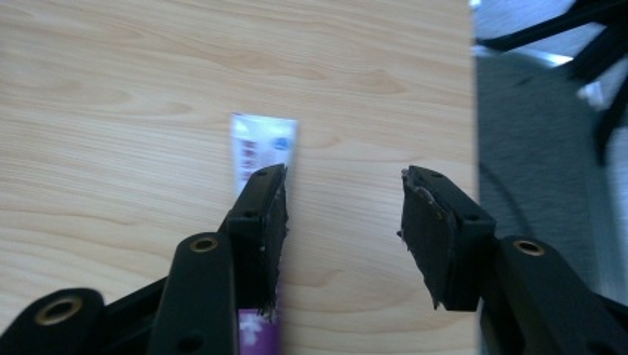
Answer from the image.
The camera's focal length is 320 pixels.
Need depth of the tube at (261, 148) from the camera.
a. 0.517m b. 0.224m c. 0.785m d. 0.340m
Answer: b
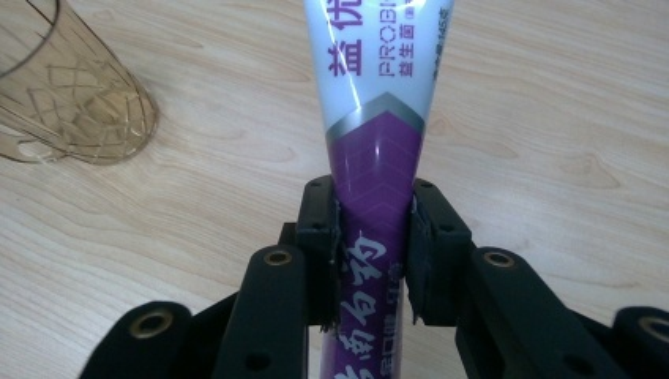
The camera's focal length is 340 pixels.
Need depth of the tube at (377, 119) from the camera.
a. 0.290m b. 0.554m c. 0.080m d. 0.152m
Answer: c
